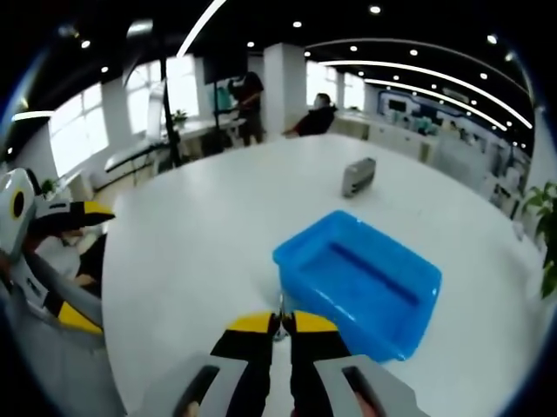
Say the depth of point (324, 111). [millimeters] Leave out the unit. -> 1546
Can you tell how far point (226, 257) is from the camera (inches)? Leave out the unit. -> 10.1
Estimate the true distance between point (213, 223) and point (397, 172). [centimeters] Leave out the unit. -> 60.2
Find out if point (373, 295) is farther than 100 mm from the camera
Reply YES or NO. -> YES
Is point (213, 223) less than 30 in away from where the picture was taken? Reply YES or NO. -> YES
